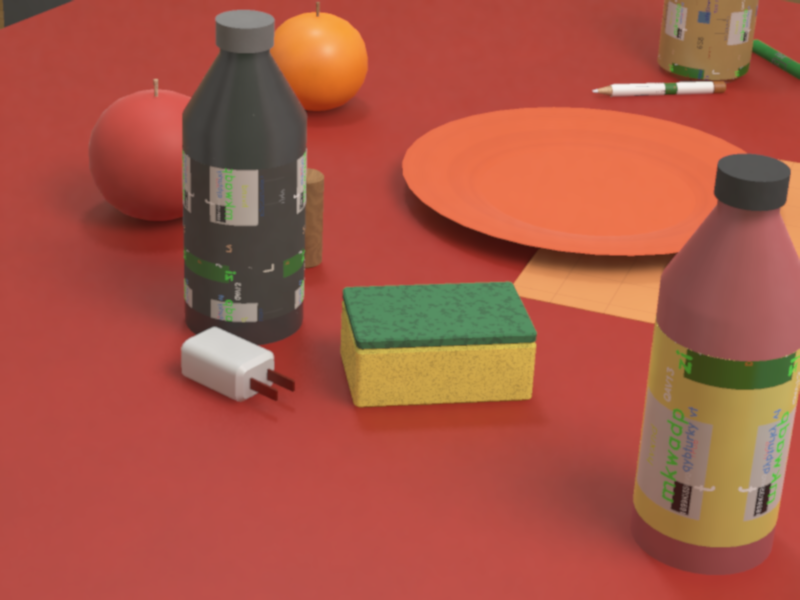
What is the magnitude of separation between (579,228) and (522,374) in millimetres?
215

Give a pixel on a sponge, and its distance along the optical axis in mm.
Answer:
[437,344], 874 mm

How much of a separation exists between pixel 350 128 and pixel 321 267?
0.738ft

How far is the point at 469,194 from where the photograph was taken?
1114 mm

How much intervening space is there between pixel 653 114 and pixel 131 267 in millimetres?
446

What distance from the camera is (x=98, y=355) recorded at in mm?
923

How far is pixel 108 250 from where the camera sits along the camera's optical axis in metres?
1.037

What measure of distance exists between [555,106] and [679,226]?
229mm

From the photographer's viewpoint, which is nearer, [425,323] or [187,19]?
[425,323]

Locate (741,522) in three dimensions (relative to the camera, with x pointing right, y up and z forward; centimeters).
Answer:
(14.8, -9.7, 76.0)

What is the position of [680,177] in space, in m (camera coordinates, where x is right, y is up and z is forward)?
(0.187, 0.081, 1.163)

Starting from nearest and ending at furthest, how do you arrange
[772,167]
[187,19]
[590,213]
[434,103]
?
[772,167] < [590,213] < [434,103] < [187,19]

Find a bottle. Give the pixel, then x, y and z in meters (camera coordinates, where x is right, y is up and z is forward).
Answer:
[722,381], at (0.134, -0.034, 0.727)

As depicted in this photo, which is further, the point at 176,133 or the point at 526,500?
the point at 176,133

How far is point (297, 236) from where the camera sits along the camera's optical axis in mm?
929

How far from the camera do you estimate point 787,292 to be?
719mm

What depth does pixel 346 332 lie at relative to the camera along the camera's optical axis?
90.6cm

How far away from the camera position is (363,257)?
104.4cm

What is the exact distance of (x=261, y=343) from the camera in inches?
37.03
